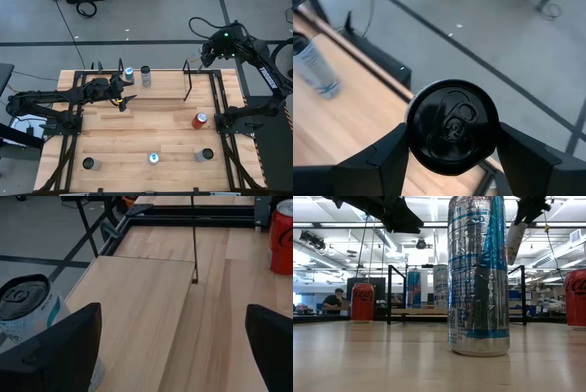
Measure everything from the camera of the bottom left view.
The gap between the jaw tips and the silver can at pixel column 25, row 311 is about 6.5 inches.
